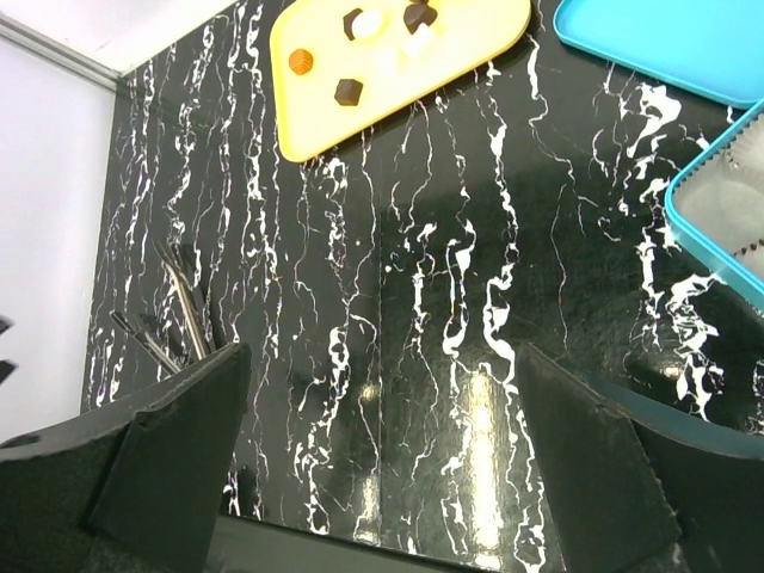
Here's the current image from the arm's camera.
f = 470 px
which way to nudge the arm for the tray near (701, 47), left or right Right
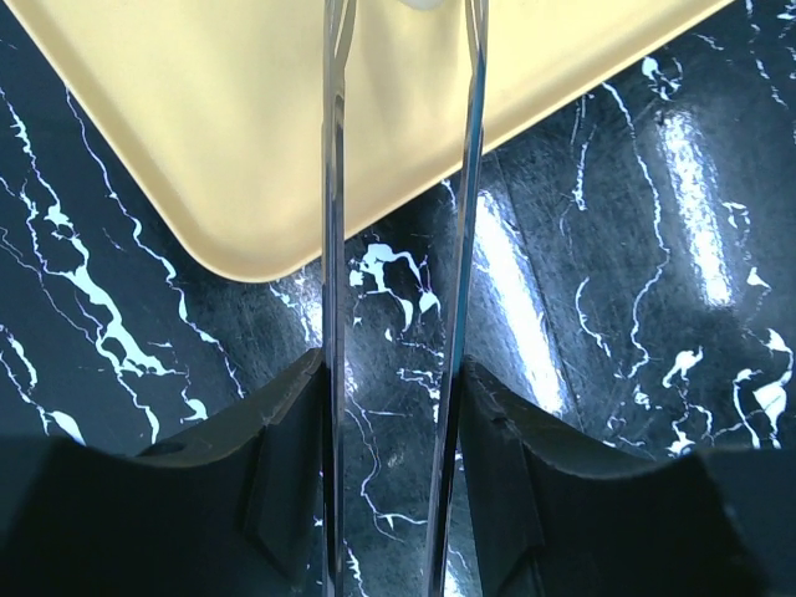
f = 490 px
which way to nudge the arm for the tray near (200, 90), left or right Left
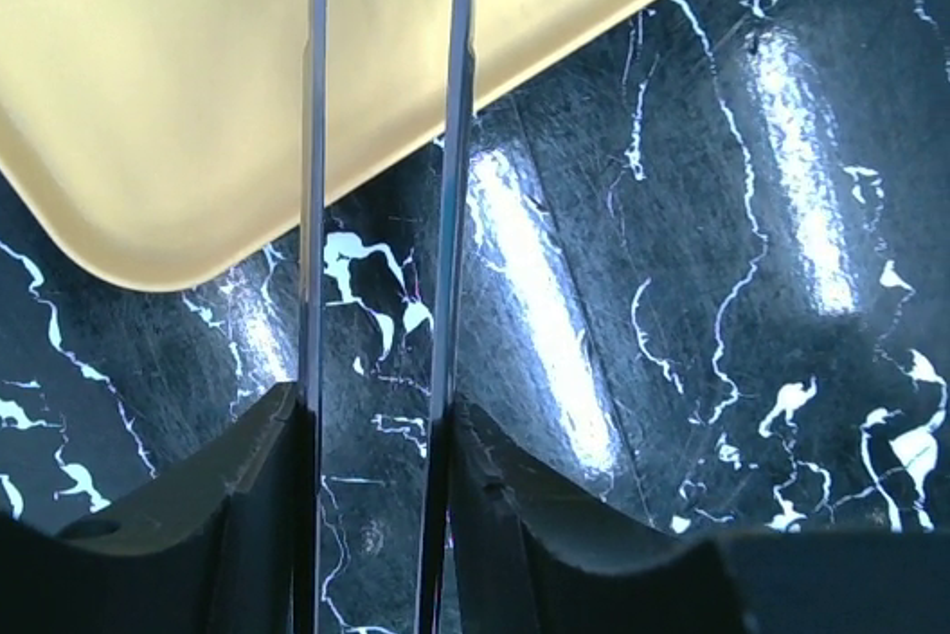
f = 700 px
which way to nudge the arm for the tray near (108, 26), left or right Left
